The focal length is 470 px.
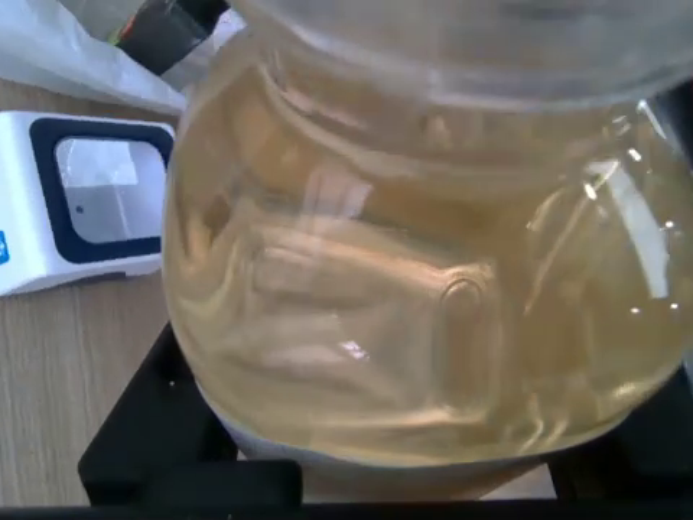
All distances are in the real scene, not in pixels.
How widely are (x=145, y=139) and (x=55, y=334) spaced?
14.0 cm

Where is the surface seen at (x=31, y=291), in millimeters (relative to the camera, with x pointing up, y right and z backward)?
(-19, -190, -278)

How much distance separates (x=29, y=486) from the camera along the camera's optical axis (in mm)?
267

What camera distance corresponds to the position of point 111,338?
1.075 ft

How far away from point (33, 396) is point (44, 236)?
102 millimetres

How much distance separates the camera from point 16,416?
0.885 feet

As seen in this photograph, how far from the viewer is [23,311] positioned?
284 mm

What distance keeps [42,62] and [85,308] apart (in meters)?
0.156

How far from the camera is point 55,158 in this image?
26.6 centimetres

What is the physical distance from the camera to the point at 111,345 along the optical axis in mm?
327

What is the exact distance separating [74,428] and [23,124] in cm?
18.7

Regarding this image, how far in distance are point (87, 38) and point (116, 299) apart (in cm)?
17.3

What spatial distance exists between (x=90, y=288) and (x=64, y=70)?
0.142 metres

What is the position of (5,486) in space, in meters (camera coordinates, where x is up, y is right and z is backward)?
(-0.127, -0.191, -0.257)

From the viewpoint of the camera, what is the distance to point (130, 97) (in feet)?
1.011

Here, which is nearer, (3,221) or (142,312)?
(3,221)

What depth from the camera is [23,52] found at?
263mm

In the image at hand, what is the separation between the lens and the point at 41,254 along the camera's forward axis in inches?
9.92

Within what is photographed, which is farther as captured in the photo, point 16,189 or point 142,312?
point 142,312

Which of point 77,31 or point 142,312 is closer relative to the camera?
point 77,31

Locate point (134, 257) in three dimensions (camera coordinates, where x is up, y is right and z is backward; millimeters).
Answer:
(1, -133, -293)
